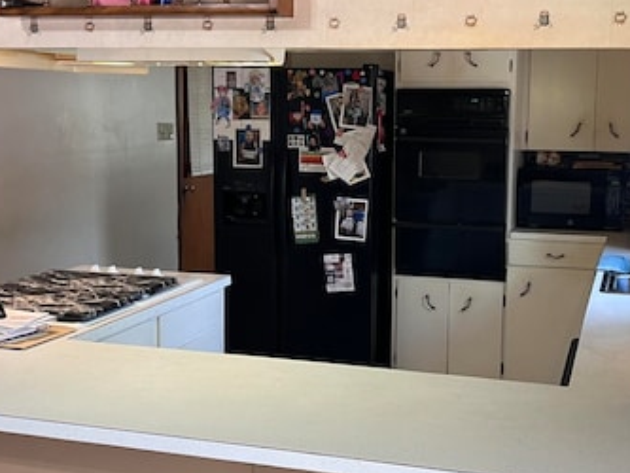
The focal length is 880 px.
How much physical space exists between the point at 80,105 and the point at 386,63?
1.73 meters

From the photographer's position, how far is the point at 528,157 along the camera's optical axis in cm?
463

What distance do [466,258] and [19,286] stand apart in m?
2.24

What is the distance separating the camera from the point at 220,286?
3.57m

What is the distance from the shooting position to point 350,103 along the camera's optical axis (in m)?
4.60

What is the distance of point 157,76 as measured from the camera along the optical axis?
5.77 m

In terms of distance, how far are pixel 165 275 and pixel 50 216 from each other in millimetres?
1539

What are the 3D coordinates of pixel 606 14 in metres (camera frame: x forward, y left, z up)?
(1.62, -0.55, 0.42)

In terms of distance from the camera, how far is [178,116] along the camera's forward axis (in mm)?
6102

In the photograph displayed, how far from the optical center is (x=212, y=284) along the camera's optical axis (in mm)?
3516

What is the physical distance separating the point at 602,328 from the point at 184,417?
4.70ft

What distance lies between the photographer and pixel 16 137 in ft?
14.8

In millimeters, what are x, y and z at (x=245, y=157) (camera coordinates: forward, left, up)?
(4878, 380, 434)

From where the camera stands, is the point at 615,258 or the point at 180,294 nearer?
the point at 180,294

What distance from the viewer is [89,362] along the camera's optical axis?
2.35 metres

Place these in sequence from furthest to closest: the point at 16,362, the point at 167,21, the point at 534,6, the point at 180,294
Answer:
1. the point at 180,294
2. the point at 16,362
3. the point at 167,21
4. the point at 534,6

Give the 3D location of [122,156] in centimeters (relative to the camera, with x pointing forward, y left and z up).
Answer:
(543, 116, 49)

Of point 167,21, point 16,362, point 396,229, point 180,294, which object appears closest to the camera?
point 167,21

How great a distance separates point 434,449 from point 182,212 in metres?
4.79

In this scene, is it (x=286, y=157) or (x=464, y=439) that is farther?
(x=286, y=157)

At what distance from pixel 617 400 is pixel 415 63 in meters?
2.76

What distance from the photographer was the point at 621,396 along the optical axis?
2.04 metres

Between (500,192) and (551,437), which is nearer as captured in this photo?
(551,437)
